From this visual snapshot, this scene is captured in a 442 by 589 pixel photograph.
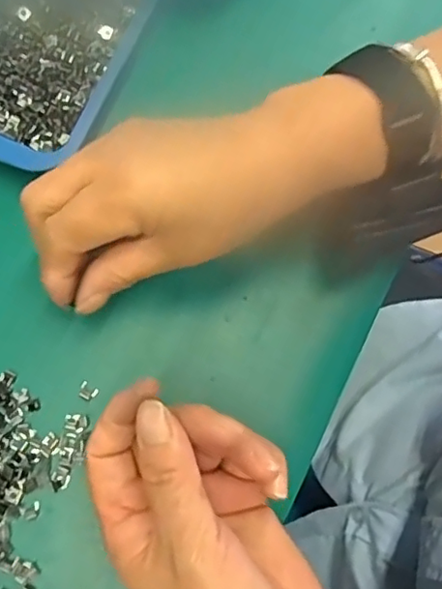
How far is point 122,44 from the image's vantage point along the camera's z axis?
325 mm

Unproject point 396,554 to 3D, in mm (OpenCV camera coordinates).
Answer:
(105, 158, 374)

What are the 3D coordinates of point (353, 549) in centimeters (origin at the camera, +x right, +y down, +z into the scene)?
(8.3, 16.3, 39.1)

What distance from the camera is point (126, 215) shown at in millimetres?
232

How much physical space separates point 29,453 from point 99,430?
0.054 metres

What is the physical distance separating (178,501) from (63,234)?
116 millimetres

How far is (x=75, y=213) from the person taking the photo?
0.780 ft

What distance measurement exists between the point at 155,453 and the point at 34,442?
0.276 feet

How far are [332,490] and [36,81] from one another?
1.107 ft

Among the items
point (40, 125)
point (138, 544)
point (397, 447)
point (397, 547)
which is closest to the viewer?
point (138, 544)

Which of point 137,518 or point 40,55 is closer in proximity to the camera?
point 137,518

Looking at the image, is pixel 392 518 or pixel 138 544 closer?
pixel 138 544

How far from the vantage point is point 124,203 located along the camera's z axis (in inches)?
9.07

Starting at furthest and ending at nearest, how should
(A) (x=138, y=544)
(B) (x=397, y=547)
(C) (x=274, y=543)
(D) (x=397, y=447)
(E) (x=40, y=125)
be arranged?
1. (D) (x=397, y=447)
2. (B) (x=397, y=547)
3. (E) (x=40, y=125)
4. (C) (x=274, y=543)
5. (A) (x=138, y=544)

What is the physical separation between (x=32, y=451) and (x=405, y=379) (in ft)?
0.942

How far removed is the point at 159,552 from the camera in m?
0.218

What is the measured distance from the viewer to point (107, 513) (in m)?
0.239

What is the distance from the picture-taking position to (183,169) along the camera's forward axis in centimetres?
23.5

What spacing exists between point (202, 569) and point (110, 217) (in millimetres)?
136

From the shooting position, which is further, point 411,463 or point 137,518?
point 411,463

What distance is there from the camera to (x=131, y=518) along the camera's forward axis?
23.6 centimetres

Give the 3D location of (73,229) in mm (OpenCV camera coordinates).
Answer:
(-62, -27, 239)

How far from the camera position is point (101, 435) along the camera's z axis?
0.247 m
